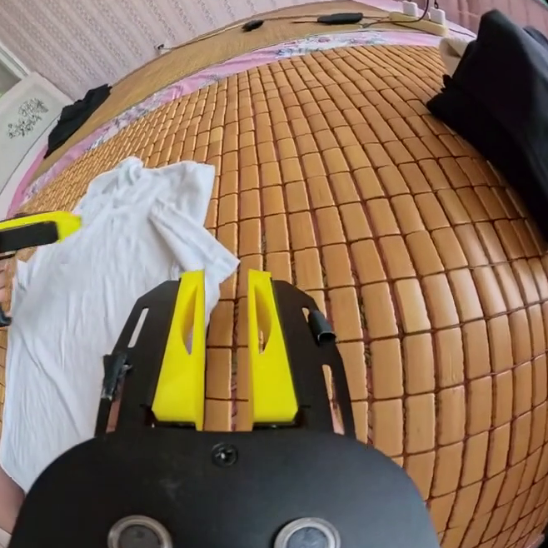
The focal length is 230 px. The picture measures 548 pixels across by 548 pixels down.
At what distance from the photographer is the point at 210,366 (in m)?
0.17

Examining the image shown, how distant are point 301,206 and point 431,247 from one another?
0.395ft

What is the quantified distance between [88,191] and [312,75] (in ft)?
1.57

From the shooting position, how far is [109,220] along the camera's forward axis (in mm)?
297

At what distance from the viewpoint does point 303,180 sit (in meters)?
0.23

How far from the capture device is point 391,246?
180mm

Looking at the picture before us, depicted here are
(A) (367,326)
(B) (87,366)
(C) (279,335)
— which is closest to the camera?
(C) (279,335)

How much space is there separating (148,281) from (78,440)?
0.21 meters

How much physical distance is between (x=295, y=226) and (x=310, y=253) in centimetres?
3.1

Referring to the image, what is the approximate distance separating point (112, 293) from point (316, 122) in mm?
333

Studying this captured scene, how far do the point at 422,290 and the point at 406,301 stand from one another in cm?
1.6

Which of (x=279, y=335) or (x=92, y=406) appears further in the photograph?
(x=92, y=406)

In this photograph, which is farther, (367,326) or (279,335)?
(367,326)

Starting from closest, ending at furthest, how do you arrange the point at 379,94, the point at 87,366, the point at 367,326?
the point at 367,326
the point at 87,366
the point at 379,94

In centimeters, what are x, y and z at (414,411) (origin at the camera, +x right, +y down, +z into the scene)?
(9.8, 8.9, 12.8)

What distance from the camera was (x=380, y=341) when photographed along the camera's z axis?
15.3 centimetres

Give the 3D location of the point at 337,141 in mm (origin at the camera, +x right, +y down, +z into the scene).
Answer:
(79, -151, 246)

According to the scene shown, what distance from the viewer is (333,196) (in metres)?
0.21

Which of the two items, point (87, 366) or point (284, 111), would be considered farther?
point (284, 111)

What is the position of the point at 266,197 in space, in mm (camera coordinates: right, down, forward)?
(-6, -77, 231)

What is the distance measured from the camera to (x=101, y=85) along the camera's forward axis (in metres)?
1.00

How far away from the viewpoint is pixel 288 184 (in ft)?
0.76

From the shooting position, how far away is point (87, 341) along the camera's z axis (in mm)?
212
